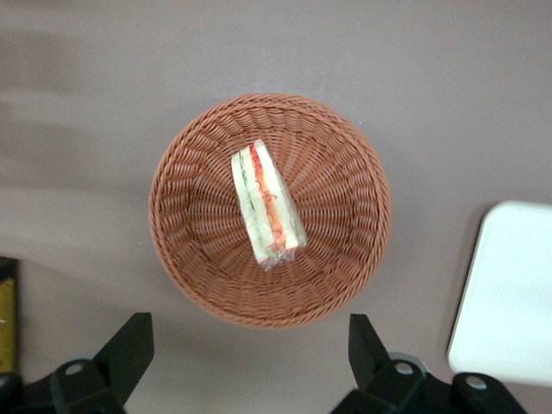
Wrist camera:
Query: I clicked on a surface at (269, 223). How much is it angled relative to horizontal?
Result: ~39 deg
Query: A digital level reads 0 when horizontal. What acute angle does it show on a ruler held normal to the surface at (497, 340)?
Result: ~90 deg
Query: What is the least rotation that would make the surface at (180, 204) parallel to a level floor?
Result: ~61 deg
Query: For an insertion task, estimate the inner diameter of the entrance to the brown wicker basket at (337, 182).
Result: ~27.2 cm
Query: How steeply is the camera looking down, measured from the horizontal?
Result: ~78 deg
